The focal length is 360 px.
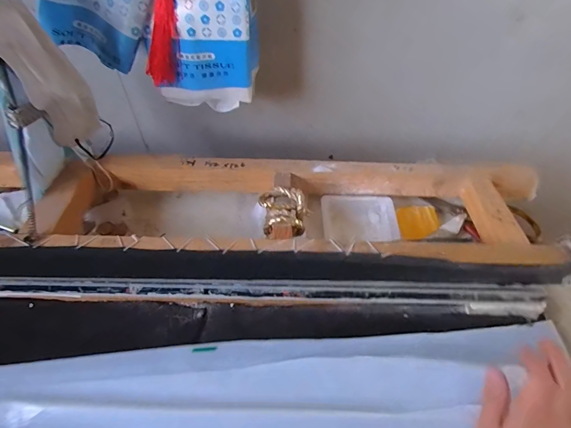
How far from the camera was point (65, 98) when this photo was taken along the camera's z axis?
399mm

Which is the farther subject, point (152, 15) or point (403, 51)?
point (403, 51)

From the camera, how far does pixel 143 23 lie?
0.407 metres

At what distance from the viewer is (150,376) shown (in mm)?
388

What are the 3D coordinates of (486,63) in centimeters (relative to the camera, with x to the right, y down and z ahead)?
(30.0, -22.5, 54.2)

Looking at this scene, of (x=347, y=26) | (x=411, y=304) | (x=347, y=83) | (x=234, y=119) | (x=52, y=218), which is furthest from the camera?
(x=234, y=119)

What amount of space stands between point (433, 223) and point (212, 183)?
1.036ft

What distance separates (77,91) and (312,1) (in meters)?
0.307

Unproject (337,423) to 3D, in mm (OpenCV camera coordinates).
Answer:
(53, 214, 371)

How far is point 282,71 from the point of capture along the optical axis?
22.17 inches

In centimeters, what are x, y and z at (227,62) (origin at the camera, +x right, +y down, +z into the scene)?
(-7.0, -18.4, 44.0)

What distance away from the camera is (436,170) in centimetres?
52.4

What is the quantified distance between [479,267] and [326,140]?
348 millimetres

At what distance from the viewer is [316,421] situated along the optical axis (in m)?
0.374

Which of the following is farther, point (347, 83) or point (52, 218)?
point (347, 83)

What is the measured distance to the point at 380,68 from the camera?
54.1 cm

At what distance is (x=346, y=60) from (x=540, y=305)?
0.413 metres

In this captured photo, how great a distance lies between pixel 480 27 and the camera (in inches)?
19.94

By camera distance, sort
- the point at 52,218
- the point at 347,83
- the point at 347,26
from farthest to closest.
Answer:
the point at 347,83 > the point at 347,26 > the point at 52,218

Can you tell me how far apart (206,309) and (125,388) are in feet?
0.377

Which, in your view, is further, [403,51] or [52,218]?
[403,51]

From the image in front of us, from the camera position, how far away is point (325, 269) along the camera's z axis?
1.353 ft
